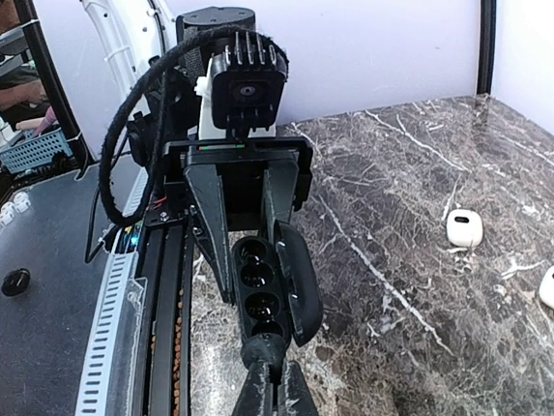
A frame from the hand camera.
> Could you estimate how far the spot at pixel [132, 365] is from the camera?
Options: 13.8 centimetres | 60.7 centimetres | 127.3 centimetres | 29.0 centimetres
29.0 centimetres
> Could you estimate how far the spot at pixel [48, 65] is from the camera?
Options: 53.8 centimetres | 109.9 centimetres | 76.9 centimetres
53.8 centimetres
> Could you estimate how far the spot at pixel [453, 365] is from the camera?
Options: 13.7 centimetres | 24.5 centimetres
24.5 centimetres
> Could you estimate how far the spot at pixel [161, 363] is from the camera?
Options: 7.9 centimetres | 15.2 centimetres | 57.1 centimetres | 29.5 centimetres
29.5 centimetres
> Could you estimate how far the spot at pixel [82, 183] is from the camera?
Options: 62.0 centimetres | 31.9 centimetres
62.0 centimetres
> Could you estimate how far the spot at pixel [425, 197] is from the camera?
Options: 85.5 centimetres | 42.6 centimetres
42.6 centimetres
